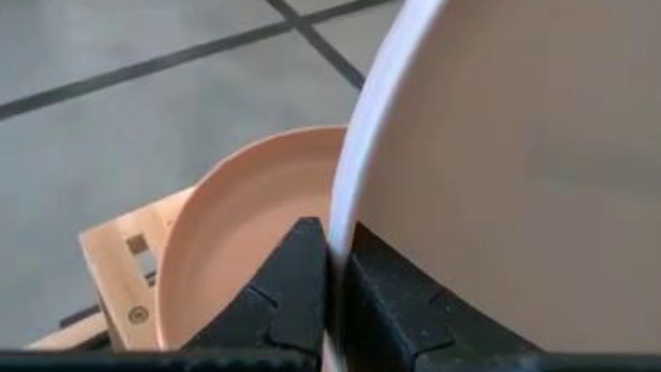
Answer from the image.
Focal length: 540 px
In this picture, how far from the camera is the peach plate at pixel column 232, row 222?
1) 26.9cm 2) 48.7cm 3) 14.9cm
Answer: 1)
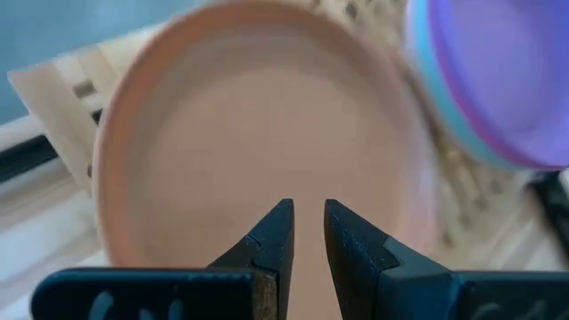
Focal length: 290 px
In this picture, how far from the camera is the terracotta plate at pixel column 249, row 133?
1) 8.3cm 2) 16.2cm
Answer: 2)
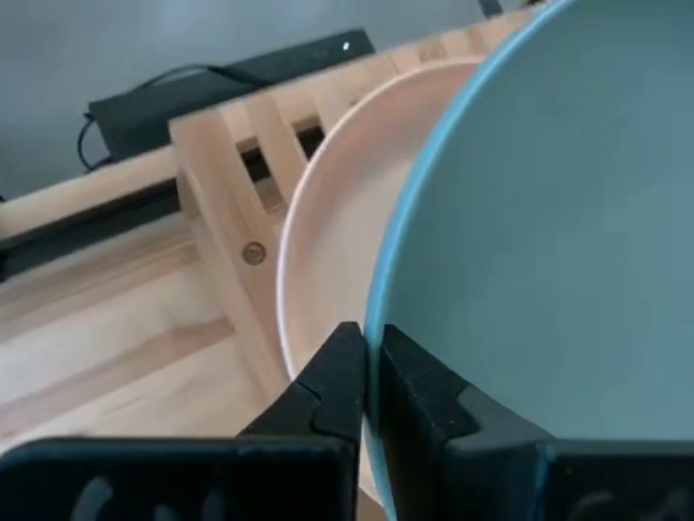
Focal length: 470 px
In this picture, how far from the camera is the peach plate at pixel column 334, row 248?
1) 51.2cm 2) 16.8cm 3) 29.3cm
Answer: 2)
